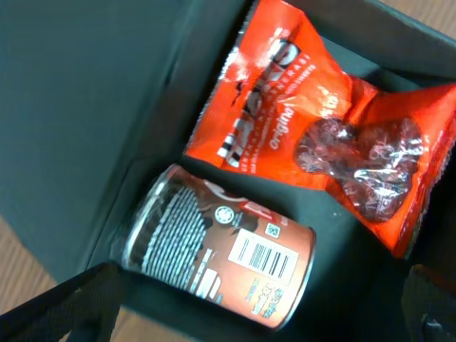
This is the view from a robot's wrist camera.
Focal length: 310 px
Let me know the length of the can. (in centimeters) Just the number.
10.3

Grasp planning: width of the can? (in centimeters) Just the number.
6.1

From the can at pixel (212, 243), how far is the red snack bag at pixel (300, 127)? (in centimeters) Just the number.
8.5

